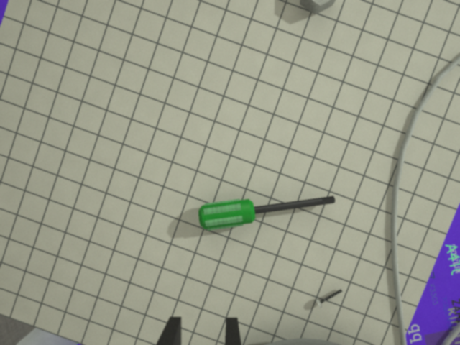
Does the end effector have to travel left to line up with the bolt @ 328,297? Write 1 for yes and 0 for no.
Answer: 0
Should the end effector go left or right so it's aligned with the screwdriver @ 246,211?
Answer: Right
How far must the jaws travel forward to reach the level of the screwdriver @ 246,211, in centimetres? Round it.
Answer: 11 cm
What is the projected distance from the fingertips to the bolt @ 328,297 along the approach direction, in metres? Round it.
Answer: 0.13 m
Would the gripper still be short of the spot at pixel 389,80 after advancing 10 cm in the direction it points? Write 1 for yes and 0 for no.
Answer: 1
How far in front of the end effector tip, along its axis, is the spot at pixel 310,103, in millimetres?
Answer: 135 mm
